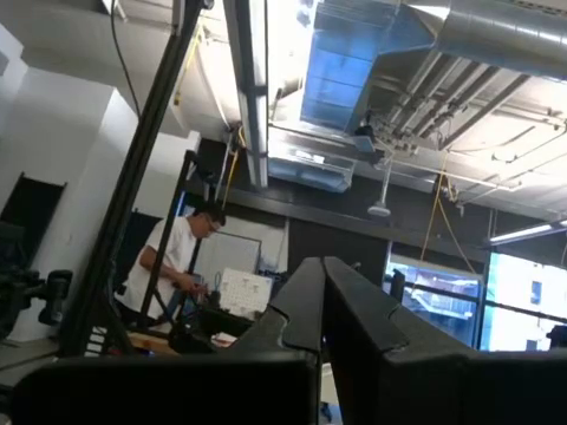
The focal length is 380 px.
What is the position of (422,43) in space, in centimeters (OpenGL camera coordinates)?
(74.2, 90.5, -200.8)

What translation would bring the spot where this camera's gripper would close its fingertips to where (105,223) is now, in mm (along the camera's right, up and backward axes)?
(-344, -3, -613)

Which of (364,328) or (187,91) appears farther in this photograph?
(187,91)

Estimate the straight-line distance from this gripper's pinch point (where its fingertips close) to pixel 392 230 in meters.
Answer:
4.45

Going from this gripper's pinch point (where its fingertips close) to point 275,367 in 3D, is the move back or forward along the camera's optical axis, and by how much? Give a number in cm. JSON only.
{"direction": "back", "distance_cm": 7.3}

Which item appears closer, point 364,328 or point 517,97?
point 364,328

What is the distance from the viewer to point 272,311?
0.07 m

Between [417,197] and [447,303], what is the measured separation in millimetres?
1272

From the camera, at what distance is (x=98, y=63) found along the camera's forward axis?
135.17 inches

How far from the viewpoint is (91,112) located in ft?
11.04

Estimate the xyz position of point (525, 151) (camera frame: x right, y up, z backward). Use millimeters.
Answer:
(2223, 559, -3434)

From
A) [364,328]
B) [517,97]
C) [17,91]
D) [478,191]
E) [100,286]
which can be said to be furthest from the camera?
[478,191]

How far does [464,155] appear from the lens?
12.274 ft

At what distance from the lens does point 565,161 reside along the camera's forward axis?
3.40m

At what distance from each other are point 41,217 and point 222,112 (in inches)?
68.61

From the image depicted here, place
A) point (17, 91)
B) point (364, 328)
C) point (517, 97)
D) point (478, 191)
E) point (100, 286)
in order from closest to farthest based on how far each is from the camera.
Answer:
point (364, 328)
point (100, 286)
point (517, 97)
point (17, 91)
point (478, 191)

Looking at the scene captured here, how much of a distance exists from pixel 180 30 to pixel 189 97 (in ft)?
9.29

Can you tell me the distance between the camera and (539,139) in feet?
10.63

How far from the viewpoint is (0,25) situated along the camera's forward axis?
318.3cm

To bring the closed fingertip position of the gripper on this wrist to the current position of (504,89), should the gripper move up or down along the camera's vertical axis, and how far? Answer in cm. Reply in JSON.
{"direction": "up", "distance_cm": 89.7}

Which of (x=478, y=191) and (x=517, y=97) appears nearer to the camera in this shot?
(x=517, y=97)

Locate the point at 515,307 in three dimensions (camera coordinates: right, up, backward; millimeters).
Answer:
(2619, -1072, -4227)

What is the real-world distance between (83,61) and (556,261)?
17.745 ft

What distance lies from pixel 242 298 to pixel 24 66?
3.07 metres

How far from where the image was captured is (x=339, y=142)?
3589mm

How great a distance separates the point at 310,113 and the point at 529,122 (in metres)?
1.81

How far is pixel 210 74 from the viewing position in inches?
125.16
